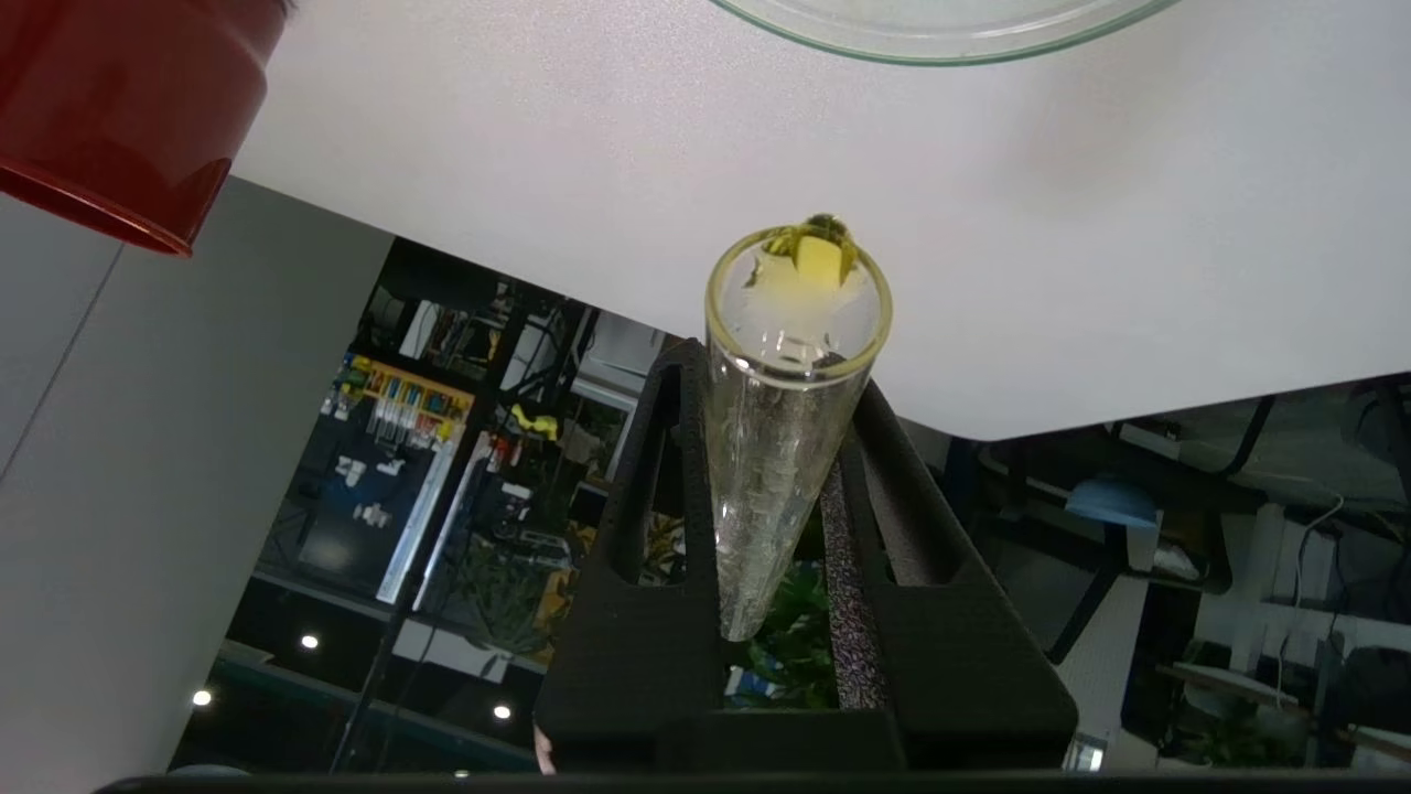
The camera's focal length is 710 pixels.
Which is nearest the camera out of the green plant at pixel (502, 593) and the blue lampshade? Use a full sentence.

Of the green plant at pixel (502, 593) and the blue lampshade, the lower depth value goes to the blue lampshade.

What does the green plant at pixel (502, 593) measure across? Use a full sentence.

From the image, the width of the green plant at pixel (502, 593) is estimated at 30.8cm.

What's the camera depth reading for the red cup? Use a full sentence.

The distance between the lens and the red cup is 19.5cm.

